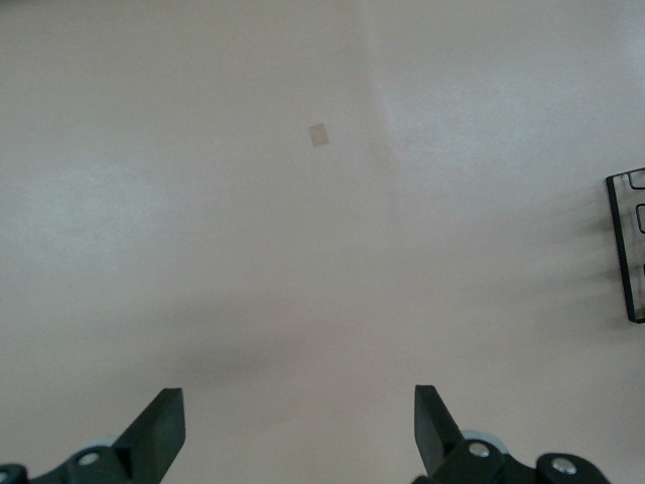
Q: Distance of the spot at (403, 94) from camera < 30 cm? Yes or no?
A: no
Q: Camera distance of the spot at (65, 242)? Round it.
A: It's roughly 58 cm from the lens.
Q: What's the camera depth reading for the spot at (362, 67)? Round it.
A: The depth is 56 cm.
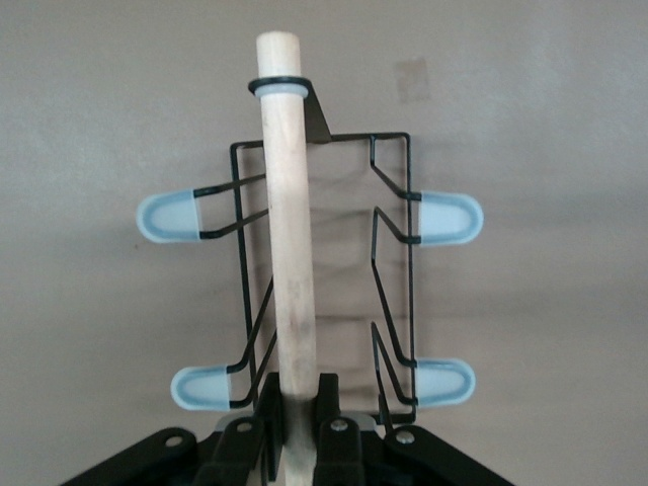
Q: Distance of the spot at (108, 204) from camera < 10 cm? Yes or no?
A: no
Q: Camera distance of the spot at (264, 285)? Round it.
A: It's roughly 32 cm from the lens.
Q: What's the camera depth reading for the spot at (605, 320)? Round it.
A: The depth is 30 cm.
